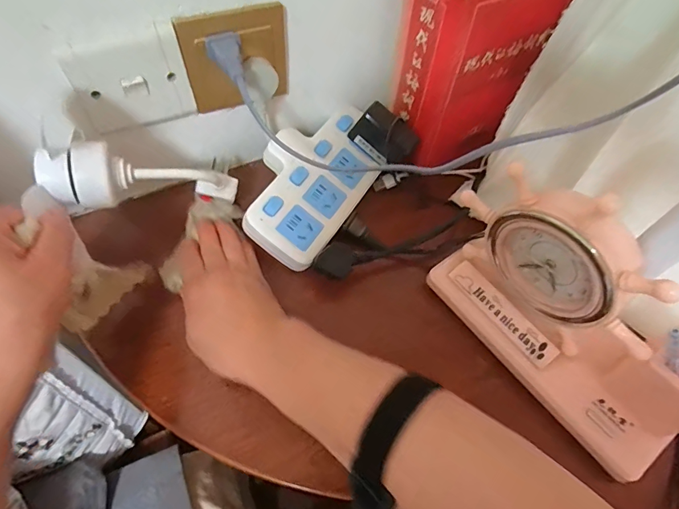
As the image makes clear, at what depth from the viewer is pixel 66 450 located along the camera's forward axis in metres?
0.501

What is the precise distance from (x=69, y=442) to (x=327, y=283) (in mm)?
375

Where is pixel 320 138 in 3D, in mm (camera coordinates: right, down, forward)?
(-19, -115, 427)

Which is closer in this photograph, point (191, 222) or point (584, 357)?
point (584, 357)

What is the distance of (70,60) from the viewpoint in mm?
310

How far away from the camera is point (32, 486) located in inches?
19.42

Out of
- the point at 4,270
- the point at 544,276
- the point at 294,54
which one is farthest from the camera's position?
the point at 294,54

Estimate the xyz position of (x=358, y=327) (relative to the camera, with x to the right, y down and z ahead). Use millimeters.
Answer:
(17, 68, 398)

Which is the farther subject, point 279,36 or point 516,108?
point 516,108

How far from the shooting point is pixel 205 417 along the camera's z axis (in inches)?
13.59

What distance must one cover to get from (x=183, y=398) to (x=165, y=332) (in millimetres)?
61

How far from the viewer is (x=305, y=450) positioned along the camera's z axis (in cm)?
32.5

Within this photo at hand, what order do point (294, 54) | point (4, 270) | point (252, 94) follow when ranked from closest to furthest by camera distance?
point (4, 270) < point (252, 94) < point (294, 54)

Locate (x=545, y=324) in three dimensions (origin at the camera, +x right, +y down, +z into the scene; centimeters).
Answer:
(17.6, 6.0, 36.6)

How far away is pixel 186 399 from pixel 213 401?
0.023 m

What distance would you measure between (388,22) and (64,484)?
636 millimetres

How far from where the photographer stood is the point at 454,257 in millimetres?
396

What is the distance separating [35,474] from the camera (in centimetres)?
50.5

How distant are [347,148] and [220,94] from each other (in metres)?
0.130

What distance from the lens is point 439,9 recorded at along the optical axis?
33.3 centimetres

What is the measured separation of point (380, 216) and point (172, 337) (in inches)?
9.41

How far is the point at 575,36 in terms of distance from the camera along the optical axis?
0.349m

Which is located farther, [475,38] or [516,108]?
[516,108]
